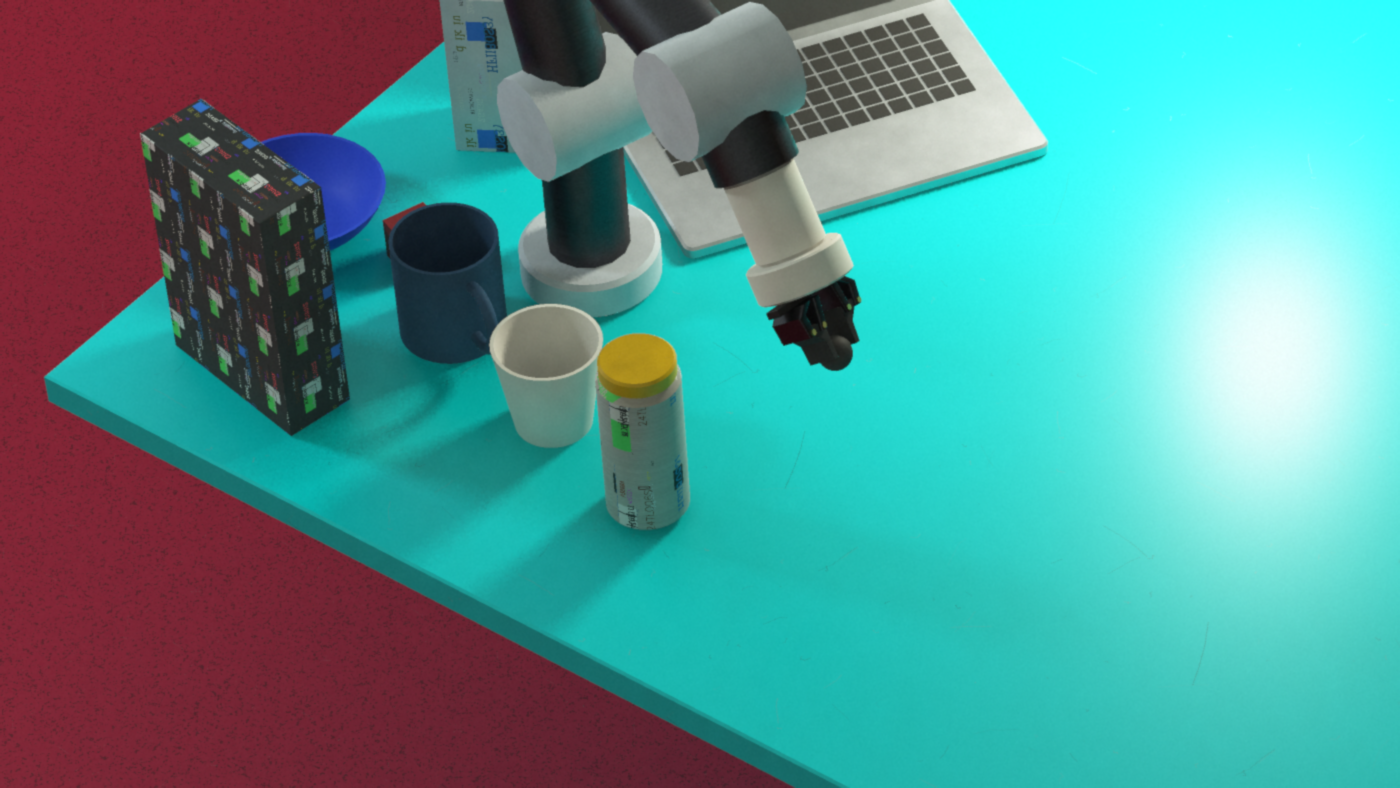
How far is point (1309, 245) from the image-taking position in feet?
12.64

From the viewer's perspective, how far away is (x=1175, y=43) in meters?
4.05

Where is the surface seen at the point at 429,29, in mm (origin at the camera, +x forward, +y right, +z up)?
(5070, -284, 383)

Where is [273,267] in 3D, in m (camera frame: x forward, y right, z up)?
(3.634, -0.321, 0.095)

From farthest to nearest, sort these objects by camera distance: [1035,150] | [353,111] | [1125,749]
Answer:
[353,111]
[1035,150]
[1125,749]

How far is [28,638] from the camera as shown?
14.584ft

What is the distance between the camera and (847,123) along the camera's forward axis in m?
3.97

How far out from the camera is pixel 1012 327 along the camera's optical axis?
3.80 m

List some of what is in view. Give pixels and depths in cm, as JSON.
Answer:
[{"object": "mug", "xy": [447, 281], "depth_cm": 374.2}, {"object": "box", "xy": [246, 265], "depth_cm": 365.3}]

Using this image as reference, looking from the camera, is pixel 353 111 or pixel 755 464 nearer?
pixel 755 464

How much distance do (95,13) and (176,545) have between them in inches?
32.29

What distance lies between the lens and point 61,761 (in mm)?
4330

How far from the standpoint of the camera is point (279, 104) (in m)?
4.99

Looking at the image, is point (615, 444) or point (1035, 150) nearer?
point (615, 444)

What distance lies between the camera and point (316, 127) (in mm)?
4962

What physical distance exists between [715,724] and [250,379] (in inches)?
19.81

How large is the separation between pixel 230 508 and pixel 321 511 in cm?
88.5

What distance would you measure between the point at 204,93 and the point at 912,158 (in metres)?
1.28
